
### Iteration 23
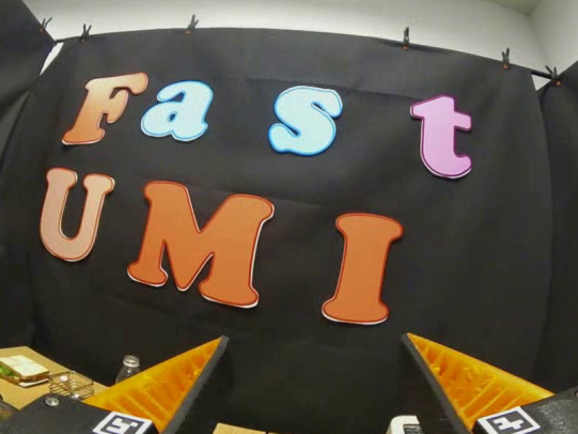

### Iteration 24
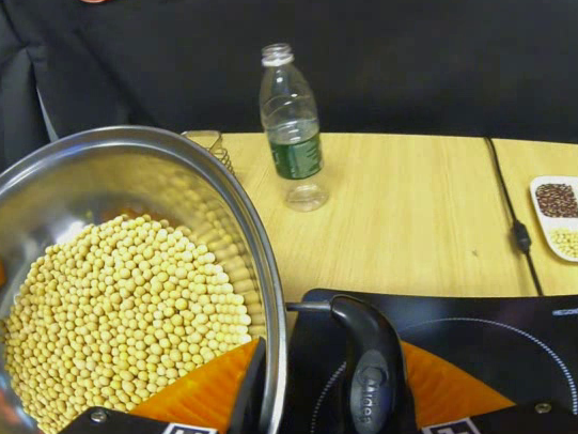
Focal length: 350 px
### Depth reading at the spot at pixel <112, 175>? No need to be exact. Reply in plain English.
Along the camera's viewing axis, the spot at pixel <112, 175> is 9 inches out.

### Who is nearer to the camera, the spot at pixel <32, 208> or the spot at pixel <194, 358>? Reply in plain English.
Between the spot at pixel <194, 358> and the spot at pixel <32, 208>, the nearer to the camera turns out to be the spot at pixel <194, 358>.

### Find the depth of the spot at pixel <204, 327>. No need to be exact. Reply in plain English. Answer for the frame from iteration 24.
The camera depth at the spot at pixel <204, 327> is 7 inches.

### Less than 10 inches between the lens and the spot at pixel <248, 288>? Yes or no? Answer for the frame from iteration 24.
Yes.

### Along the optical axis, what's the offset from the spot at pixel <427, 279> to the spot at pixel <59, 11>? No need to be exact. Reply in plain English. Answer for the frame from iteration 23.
How much farther the spot at pixel <59, 11> is than the spot at pixel <427, 279> from the camera: 45 inches.

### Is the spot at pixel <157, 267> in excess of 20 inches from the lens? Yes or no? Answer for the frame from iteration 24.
No.

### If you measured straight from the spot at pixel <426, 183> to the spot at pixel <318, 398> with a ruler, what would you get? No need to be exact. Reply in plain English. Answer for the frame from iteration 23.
Measured in 3D, the distance from the spot at pixel <426, 183> to the spot at pixel <318, 398> is 25 inches.

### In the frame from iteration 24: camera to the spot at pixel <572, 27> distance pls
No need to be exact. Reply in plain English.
The z-distance from the camera to the spot at pixel <572, 27> is 11 inches.

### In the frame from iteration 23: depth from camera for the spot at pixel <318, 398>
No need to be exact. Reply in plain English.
Seen from the camera, the spot at pixel <318, 398> lies at a depth of 28 inches.

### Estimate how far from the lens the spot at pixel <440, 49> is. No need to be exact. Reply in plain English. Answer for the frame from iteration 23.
The distance from the camera to the spot at pixel <440, 49> is 38 inches.

